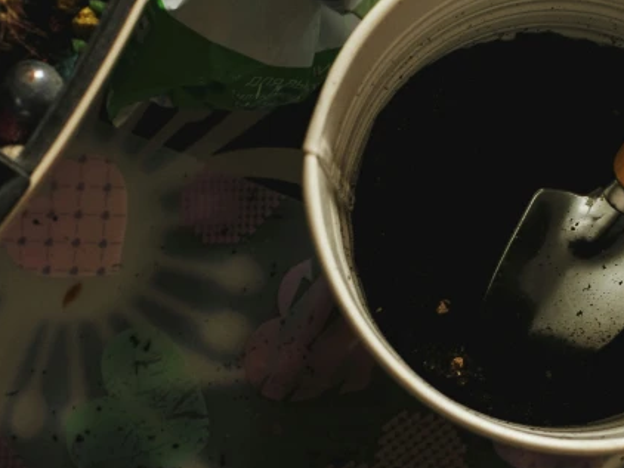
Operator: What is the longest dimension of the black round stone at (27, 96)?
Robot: 3.1 cm
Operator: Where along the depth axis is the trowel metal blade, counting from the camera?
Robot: 48.4 cm
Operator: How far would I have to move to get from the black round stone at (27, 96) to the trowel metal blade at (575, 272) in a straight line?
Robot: 23.4 cm
